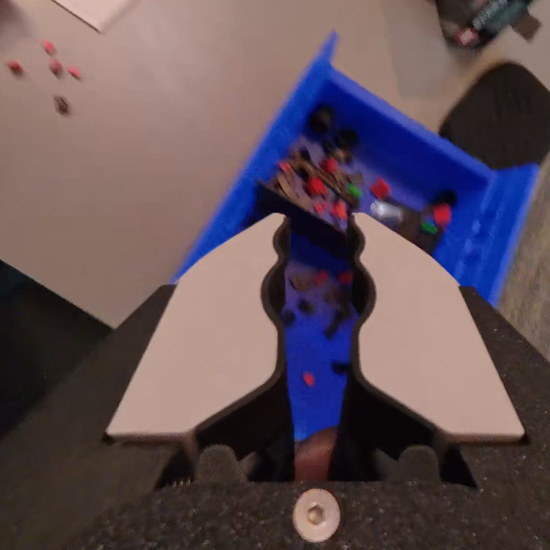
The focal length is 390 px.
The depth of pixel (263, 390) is 7.3 cm.
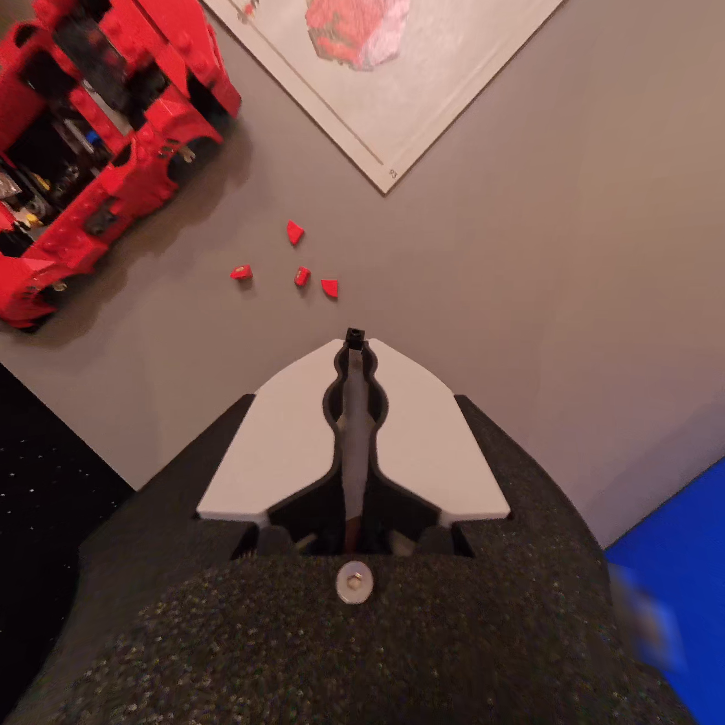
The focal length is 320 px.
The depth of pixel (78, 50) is 11.3 cm.
